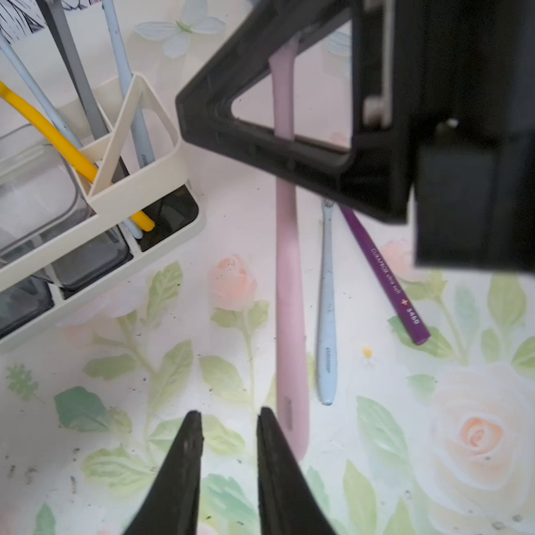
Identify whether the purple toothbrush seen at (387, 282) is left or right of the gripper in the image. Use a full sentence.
With the gripper as reference, the purple toothbrush seen at (387, 282) sits to the right.
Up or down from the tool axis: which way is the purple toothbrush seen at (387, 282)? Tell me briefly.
Move the gripper down.
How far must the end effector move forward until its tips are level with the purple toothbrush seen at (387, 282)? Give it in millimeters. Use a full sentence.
Along where the gripper points, the separation between its tips and the purple toothbrush seen at (387, 282) is 167 mm.
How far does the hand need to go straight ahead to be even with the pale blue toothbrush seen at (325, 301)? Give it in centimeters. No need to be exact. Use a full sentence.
Ignoring sideways offset, the pale blue toothbrush seen at (325, 301) is ahead of the fingertips along the gripper's pointing direction by 16 cm.
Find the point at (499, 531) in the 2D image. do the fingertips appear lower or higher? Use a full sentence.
In the 2D image, the fingertips appear higher than the point at (499, 531).
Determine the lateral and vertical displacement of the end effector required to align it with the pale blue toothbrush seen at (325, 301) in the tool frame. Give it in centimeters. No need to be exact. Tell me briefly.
Shift 8 cm right and 7 cm down.
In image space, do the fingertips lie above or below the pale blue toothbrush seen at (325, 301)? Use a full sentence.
The fingertips appear below the pale blue toothbrush seen at (325, 301) in the picture.
